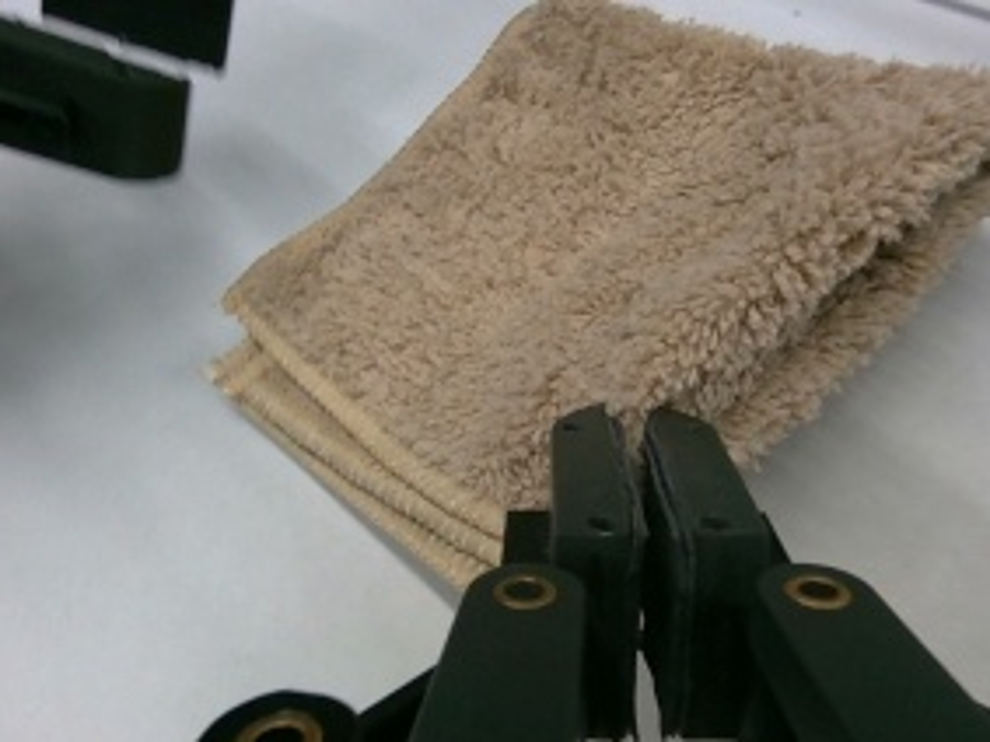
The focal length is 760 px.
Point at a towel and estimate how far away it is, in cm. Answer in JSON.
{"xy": [683, 201], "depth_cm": 14.9}
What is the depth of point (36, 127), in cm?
14.5
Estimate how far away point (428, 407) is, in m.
0.152
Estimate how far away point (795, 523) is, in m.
0.135
